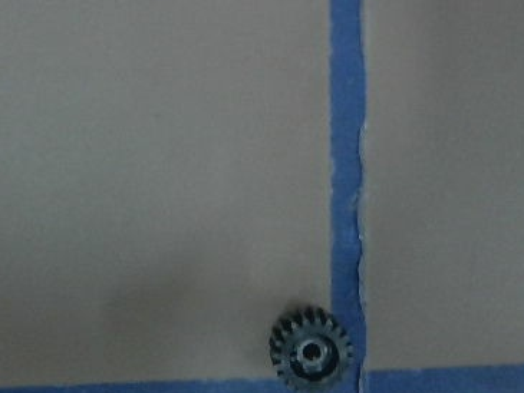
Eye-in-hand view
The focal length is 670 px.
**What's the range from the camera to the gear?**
7.2 in.

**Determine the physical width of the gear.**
0.8 in.

